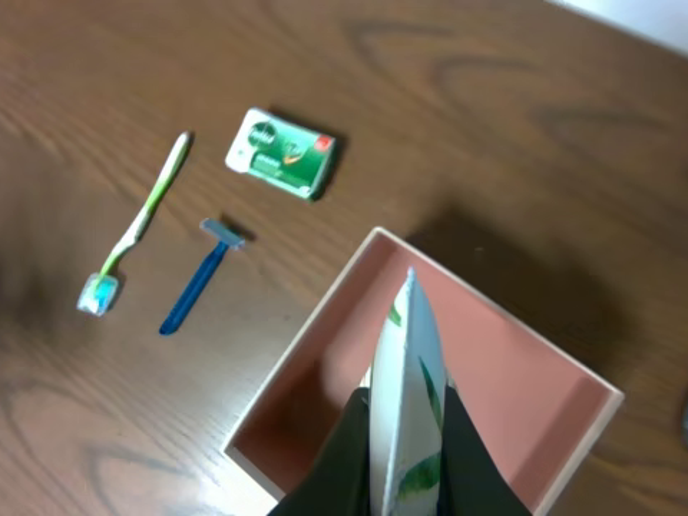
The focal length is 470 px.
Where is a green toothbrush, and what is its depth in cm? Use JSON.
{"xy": [98, 294], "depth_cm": 42.7}
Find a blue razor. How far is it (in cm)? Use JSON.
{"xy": [228, 238], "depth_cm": 41.1}
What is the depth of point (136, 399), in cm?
42.3
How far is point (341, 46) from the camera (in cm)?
44.0
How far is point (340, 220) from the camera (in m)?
0.419
